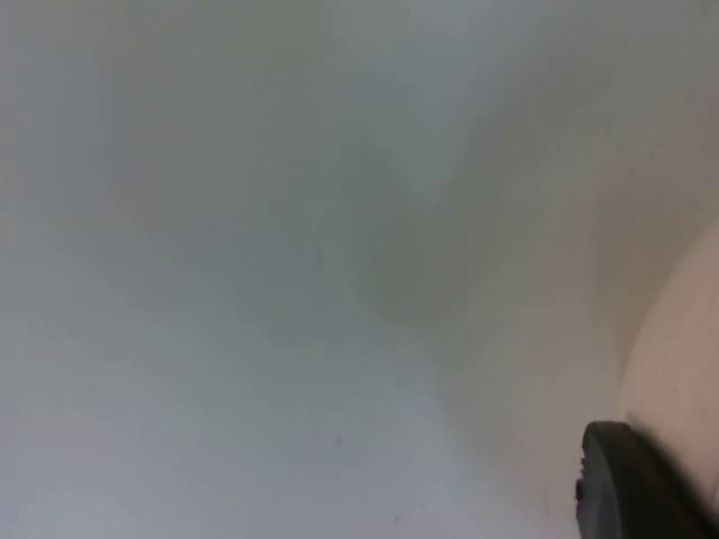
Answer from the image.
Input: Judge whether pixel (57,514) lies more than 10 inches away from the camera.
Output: no
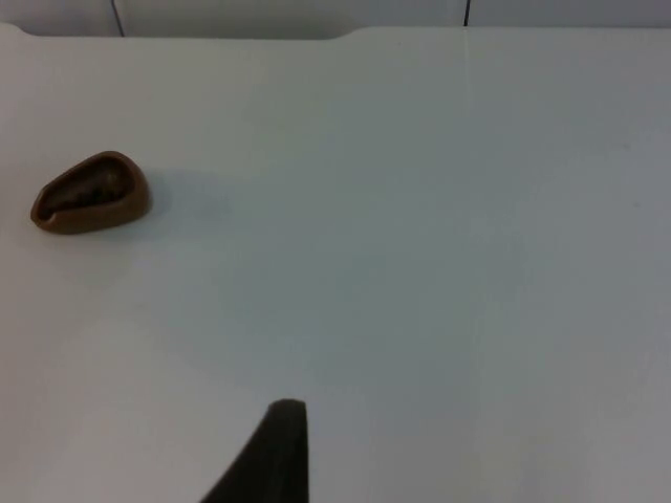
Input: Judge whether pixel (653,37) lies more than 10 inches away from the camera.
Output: yes
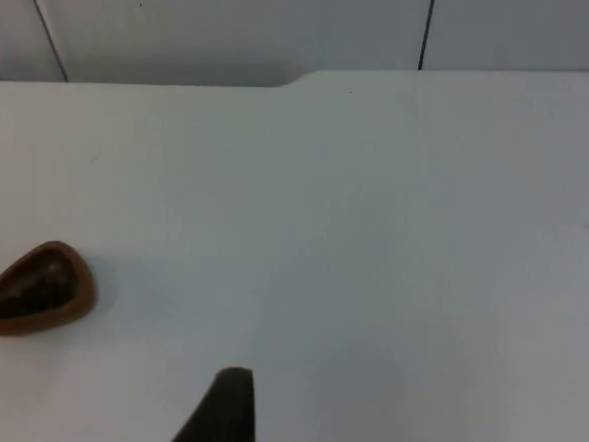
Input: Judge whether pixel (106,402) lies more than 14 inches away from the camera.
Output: yes
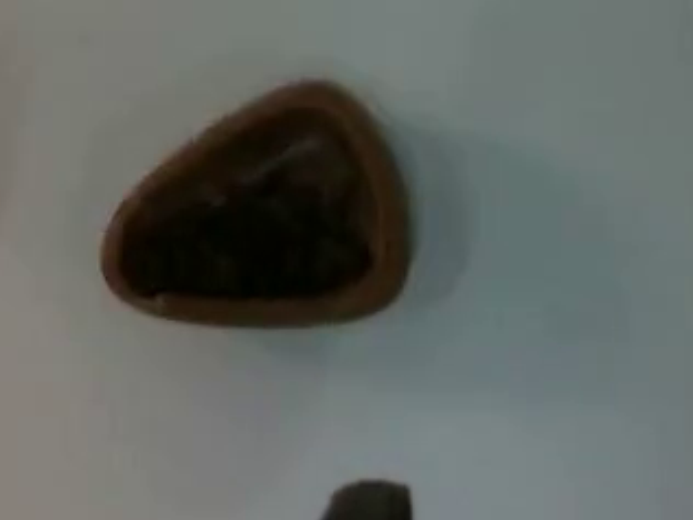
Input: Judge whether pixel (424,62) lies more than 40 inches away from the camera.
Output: no
